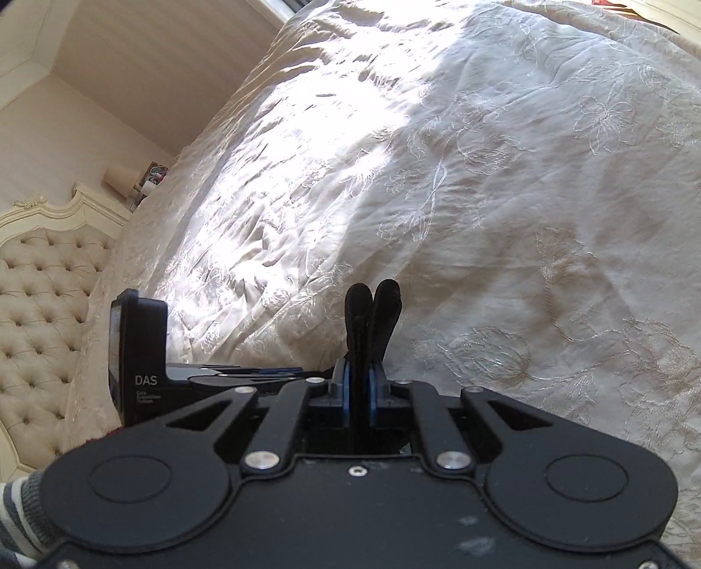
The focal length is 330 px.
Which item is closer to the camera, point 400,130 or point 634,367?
point 634,367

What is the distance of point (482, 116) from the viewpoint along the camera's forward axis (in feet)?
0.98

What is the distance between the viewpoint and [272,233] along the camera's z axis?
46.5 centimetres

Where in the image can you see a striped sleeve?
(17, 516)

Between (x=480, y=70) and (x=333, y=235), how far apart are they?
0.968 ft

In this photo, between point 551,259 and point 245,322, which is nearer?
point 551,259

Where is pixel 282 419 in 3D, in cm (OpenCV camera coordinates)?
(-1.9, 3.1, 7.1)

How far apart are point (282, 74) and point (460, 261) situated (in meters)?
0.97

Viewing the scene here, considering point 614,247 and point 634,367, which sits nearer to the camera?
point 634,367

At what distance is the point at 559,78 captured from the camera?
248 millimetres

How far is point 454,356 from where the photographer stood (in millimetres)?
219

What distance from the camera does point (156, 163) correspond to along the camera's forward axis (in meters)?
1.92

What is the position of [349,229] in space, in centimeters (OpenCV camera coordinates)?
(-1.2, -6.0, 34.1)

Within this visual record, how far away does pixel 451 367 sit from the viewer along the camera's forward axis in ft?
0.71

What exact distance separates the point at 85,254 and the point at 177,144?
1323mm

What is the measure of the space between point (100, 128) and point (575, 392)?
9.473 ft

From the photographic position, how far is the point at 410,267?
10.59 inches

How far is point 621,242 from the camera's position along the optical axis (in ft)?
0.54
